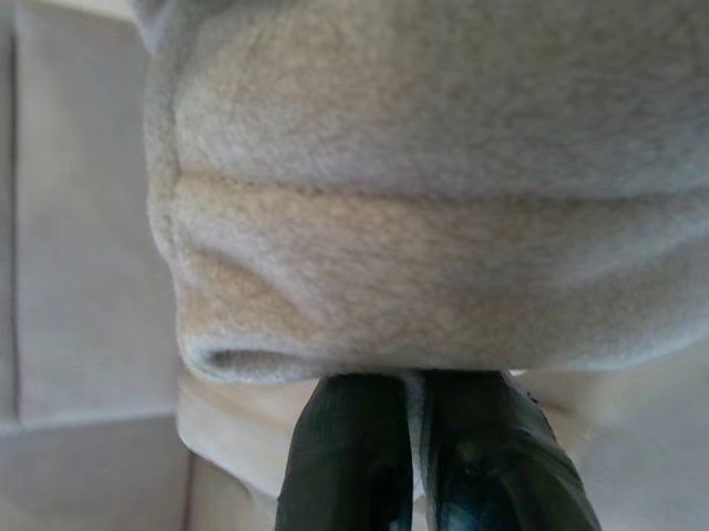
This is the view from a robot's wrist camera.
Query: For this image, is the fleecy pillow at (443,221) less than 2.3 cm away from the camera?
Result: no
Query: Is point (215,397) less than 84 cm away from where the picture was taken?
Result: yes
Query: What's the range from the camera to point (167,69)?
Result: roughly 6.6 cm
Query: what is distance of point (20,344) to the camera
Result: roughly 62.2 cm
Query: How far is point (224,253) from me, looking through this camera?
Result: roughly 6.1 cm
